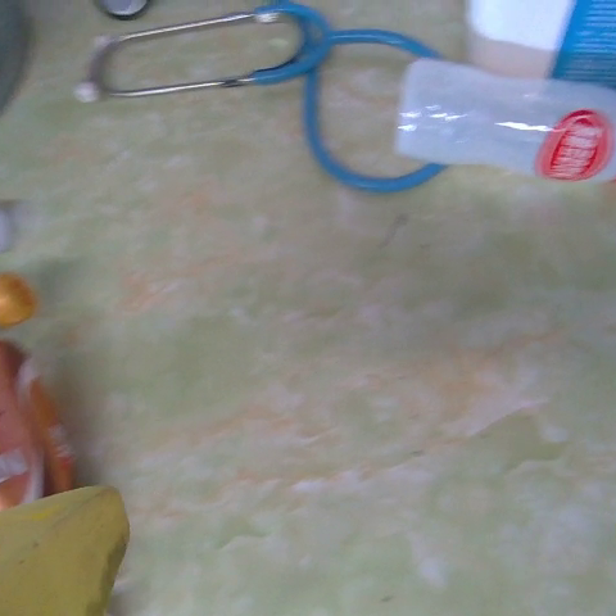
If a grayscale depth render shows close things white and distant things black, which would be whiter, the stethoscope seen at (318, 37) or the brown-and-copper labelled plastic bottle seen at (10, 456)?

the brown-and-copper labelled plastic bottle

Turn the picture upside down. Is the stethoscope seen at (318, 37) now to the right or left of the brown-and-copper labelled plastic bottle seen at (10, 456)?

left

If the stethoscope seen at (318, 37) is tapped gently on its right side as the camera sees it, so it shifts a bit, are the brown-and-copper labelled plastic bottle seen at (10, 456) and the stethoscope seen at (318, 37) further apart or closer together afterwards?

closer together

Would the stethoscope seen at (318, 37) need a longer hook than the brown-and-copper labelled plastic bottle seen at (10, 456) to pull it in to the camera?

yes

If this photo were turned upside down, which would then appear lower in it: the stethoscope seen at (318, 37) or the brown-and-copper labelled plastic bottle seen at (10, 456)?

the stethoscope

